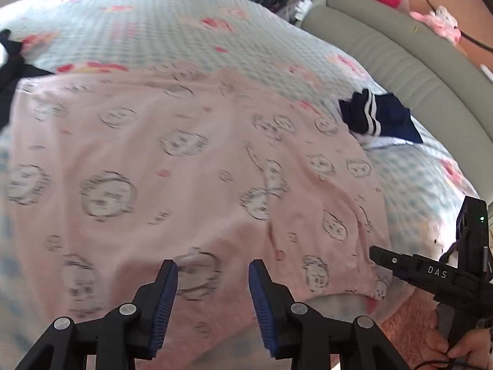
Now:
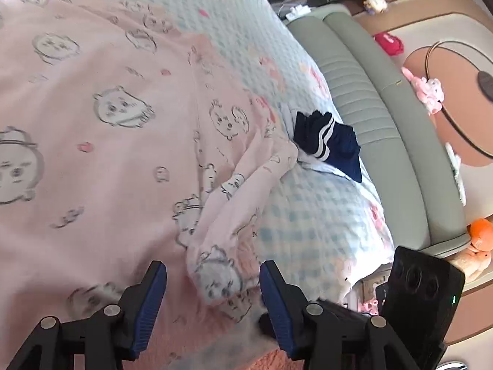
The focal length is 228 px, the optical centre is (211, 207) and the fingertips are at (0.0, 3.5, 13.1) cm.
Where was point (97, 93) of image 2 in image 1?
[160, 137]
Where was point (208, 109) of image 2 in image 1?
[252, 123]
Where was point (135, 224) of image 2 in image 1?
[214, 213]
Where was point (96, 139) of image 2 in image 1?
[170, 167]
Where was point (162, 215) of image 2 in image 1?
[234, 204]
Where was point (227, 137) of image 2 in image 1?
[277, 139]
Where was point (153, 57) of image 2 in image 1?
[194, 101]
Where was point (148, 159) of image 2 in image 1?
[212, 170]
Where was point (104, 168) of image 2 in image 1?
[181, 183]
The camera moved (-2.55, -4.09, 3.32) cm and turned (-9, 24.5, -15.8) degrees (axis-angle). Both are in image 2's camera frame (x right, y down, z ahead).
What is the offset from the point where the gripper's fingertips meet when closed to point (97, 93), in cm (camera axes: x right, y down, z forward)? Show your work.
In image 1: (160, 137)
Lens distortion: too large to triangulate
Estimated depth ≈ 13.2 cm
Right of the camera ≈ -8.1 cm
Down from the camera ≈ -8.1 cm
Offset = (right, down, depth) − fingertips = (-8.1, -8.1, 13.2) − (0.0, 3.5, 13.1) = (-8.1, -11.6, 0.1) cm
Is that point where the fingertips would close? no
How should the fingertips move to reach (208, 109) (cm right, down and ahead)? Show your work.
In image 1: (252, 123)
Lens distortion: too large to triangulate
Estimated depth ≈ 22.5 cm
Right of the camera ≈ -0.3 cm
Down from the camera ≈ -10.4 cm
Offset = (right, down, depth) − fingertips = (-0.3, -10.4, 22.5) − (0.0, 3.5, 13.1) = (-0.3, -13.9, 9.4) cm
Is that point where the fingertips would close? no
